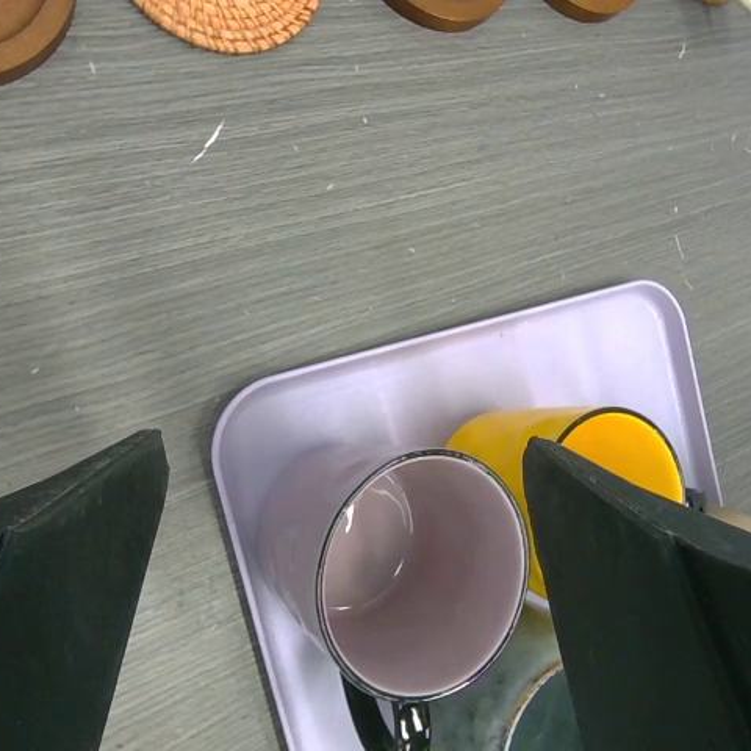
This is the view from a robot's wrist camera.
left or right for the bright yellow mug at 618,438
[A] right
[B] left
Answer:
A
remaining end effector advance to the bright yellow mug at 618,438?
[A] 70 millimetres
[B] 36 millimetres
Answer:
A
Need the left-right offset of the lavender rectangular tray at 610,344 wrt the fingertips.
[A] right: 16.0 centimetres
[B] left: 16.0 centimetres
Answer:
A
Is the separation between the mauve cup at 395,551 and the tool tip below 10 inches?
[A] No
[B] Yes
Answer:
B
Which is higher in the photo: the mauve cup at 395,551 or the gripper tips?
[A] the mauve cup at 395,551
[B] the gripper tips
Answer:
B
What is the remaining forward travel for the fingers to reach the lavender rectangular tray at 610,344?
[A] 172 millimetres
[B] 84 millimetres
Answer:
A
